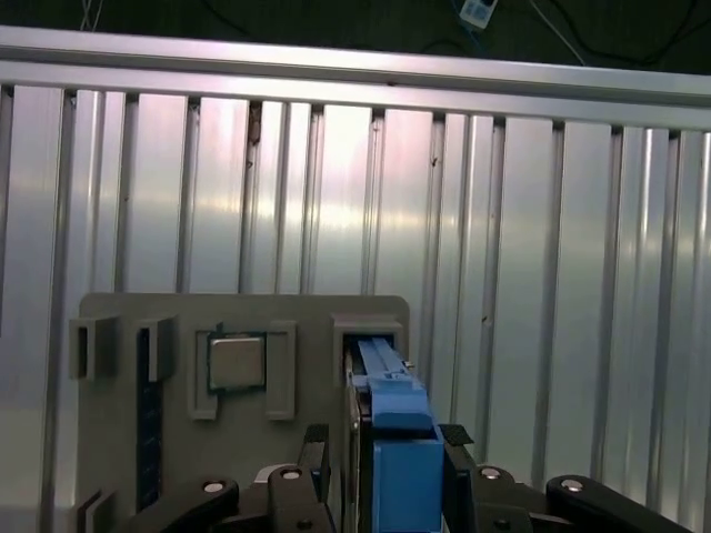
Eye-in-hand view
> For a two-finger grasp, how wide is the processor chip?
~3.2cm
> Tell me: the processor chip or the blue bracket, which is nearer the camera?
the blue bracket
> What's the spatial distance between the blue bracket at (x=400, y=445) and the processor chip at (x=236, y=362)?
~16.6cm
